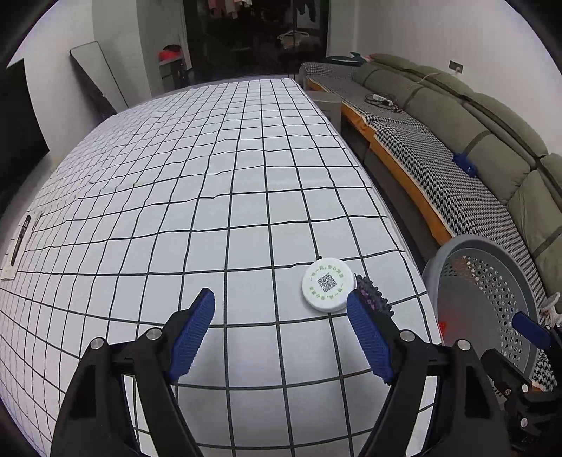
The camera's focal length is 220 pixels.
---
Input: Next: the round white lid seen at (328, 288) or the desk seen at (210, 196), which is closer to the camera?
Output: the round white lid
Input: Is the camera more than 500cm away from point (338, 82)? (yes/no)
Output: no
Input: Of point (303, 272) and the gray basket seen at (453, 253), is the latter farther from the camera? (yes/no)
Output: yes
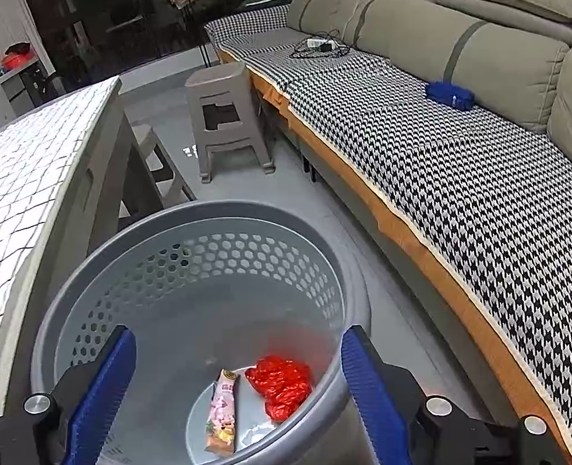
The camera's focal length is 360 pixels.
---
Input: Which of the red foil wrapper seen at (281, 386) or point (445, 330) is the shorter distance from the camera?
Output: the red foil wrapper seen at (281, 386)
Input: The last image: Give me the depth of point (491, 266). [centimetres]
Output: 55.1cm
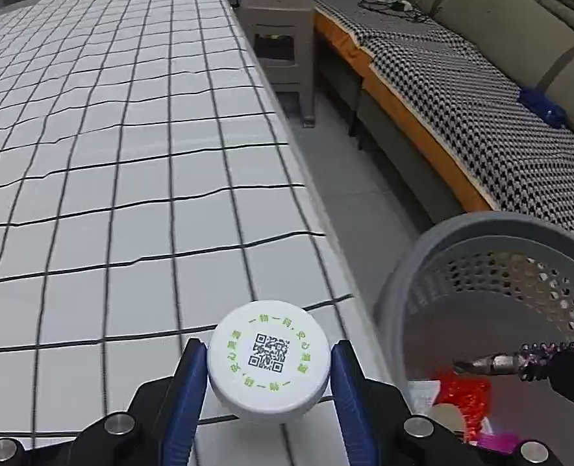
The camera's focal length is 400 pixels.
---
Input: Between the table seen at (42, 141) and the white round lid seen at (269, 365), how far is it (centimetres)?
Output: 29.0cm
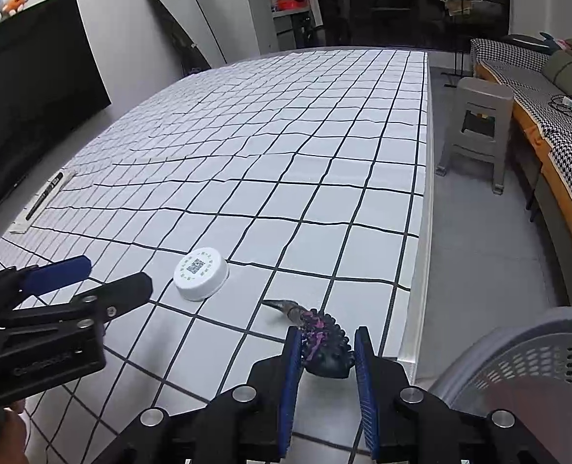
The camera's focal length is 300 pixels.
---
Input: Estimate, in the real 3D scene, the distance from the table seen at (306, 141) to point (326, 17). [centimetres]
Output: 359.9cm
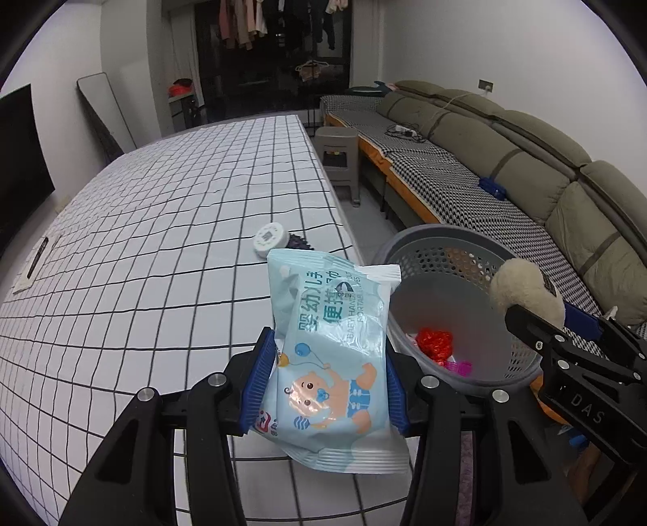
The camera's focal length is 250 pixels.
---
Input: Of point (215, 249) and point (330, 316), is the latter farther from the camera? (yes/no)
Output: no
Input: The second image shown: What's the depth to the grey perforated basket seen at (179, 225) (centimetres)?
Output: 34.5cm
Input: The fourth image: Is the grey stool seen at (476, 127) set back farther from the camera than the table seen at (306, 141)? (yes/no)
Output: yes
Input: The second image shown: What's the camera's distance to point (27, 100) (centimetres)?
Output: 242.9cm
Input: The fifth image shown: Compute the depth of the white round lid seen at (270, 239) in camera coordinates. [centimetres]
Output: 25.3cm
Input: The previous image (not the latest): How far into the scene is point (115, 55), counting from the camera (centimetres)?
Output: 140.9cm
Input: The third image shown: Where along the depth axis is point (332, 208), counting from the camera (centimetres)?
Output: 132.0cm
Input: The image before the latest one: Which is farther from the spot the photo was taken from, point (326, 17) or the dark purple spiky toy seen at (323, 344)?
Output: point (326, 17)
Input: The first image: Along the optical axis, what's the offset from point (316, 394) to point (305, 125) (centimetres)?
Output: 23.6cm
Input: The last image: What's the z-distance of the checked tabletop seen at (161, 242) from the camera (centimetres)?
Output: 28.4cm
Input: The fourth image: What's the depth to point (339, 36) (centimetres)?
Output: 302.3cm
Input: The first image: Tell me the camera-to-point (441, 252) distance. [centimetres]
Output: 21.1cm
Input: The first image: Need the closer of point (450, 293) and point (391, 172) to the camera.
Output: point (450, 293)
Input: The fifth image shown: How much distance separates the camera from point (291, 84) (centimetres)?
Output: 277.1cm
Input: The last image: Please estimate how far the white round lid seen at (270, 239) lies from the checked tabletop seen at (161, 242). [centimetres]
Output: 16.7cm
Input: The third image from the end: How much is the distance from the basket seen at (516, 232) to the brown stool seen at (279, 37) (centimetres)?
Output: 138.4cm
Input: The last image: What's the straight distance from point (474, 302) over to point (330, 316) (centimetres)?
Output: 39.2cm
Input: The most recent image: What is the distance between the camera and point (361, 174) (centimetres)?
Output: 180.1cm
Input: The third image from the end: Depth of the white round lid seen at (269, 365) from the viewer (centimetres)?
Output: 11.1cm
